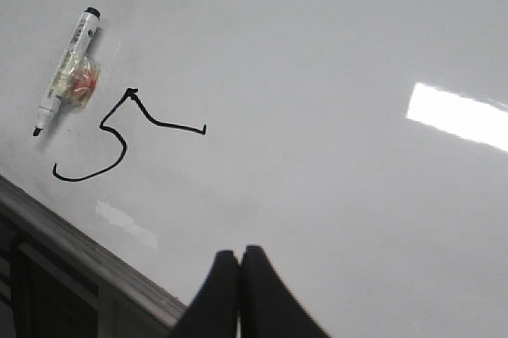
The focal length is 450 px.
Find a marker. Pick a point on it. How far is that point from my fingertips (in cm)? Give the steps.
Where the fingertips would meet: at (244, 282), depth ≈ 11.7 cm
Marker: at (86, 29), depth ≈ 42.8 cm
Ahead = object depth - fingertip depth = 42.8 - 11.7 = 31.1 cm
Right of the fingertips ≈ -14.8 cm
Down from the fingertips ≈ -15.5 cm
Straight-line distance = sqrt(ahead^2 + right^2 + down^2) = sqrt(31.1^2 + (-14.8)^2 + (-15.5)^2) = 37.8 cm
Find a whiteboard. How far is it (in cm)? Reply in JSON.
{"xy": [390, 219], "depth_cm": 29.9}
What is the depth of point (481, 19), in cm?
32.2
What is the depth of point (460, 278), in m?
0.28
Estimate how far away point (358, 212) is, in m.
0.31
